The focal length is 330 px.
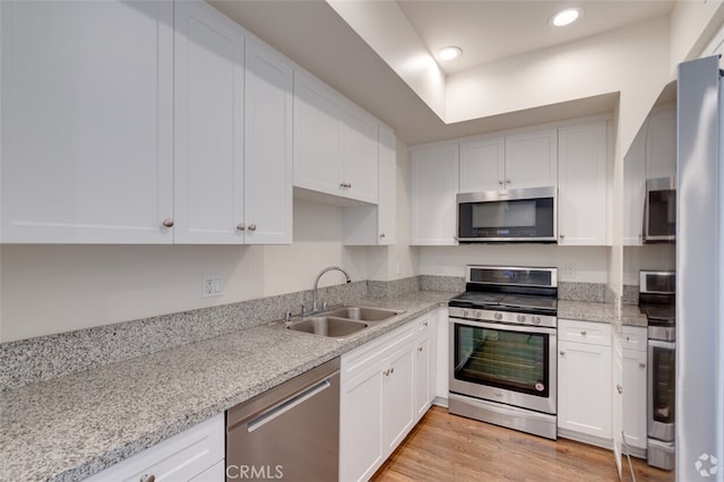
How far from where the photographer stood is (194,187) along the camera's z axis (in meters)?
1.26

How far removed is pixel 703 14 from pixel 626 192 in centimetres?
83

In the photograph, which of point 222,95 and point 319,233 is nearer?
point 222,95

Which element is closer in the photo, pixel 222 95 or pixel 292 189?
pixel 222 95

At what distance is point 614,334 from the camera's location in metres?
2.07

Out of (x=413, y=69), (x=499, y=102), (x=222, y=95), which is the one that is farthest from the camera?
(x=499, y=102)

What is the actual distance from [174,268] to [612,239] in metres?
2.88

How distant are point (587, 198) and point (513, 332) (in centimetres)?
121

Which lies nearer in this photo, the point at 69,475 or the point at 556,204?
the point at 69,475

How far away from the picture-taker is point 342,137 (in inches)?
83.0

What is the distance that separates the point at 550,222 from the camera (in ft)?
8.46

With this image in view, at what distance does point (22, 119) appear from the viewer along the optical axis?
2.78ft

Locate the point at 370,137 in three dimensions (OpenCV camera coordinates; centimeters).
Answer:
(6, -77, 242)

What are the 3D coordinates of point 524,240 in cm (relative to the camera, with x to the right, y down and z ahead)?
(132, 0, 265)

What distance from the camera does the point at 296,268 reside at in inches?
87.4

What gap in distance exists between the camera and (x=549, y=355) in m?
2.33

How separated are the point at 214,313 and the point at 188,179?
0.72 m

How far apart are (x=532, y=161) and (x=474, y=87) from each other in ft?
2.58

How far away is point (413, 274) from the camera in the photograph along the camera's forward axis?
3377 mm

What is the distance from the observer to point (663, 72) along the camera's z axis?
6.53ft

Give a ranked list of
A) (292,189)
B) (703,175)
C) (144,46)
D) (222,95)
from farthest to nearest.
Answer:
(292,189)
(222,95)
(144,46)
(703,175)

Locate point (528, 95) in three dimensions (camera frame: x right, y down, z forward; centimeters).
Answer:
(122, -106, 239)

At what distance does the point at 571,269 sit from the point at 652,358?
7.41 feet
